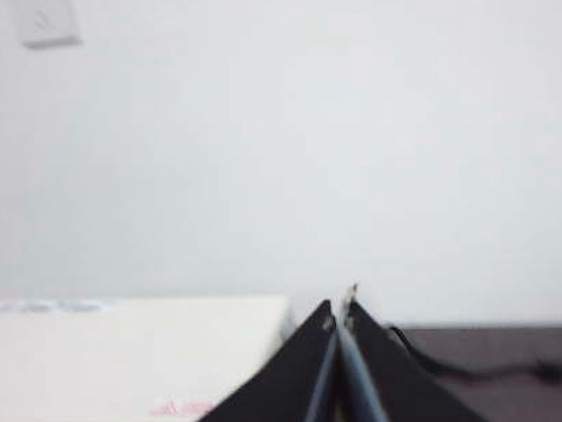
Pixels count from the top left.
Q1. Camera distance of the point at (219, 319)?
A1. Roughly 613 millimetres.

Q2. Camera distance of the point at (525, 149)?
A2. Roughly 780 millimetres.

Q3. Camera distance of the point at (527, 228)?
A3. Roughly 824 millimetres.

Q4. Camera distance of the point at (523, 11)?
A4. Roughly 716 millimetres.

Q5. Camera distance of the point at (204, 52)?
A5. Roughly 814 millimetres.

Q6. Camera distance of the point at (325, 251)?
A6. Roughly 901 millimetres.

